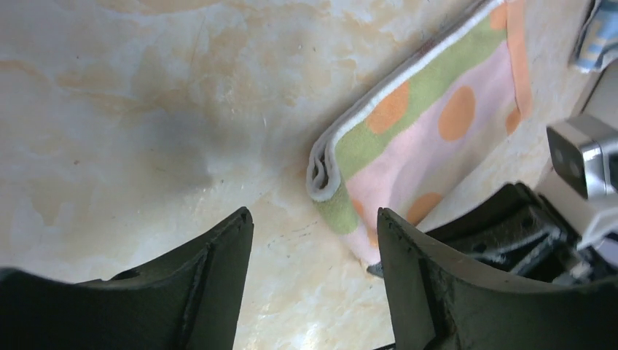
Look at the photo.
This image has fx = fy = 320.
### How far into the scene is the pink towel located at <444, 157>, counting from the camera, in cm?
26.6

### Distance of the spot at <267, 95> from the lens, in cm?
16.3

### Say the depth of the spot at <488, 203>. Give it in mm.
231

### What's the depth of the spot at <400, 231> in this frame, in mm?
112

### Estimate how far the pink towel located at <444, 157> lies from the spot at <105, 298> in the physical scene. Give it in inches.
10.4

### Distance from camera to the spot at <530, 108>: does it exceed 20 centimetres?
yes

